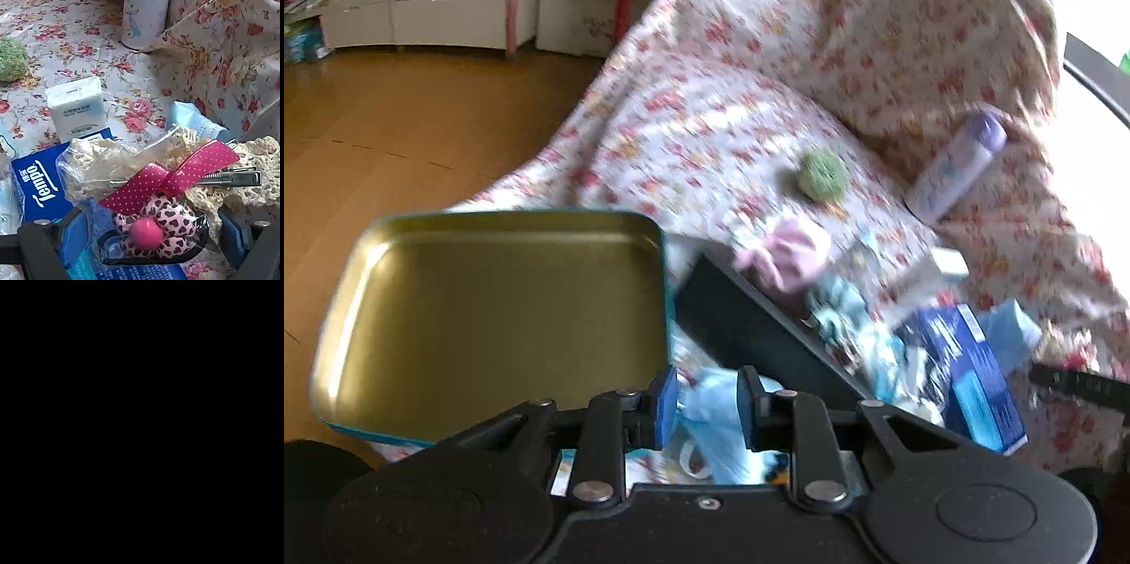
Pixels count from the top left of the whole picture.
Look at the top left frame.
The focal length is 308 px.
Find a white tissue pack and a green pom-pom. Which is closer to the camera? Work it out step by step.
White tissue pack: pixel (78, 106), depth: about 27.1 cm
Green pom-pom: pixel (6, 64), depth: about 35.9 cm
Depths: 27.1 < 35.9
Closer: white tissue pack
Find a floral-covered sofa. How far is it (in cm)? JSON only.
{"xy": [63, 28], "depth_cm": 47.8}
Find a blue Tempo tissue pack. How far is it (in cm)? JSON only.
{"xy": [40, 184], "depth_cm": 22.5}
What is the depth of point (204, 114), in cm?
32.1
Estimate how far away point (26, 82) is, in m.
0.389
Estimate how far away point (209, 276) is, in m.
0.228
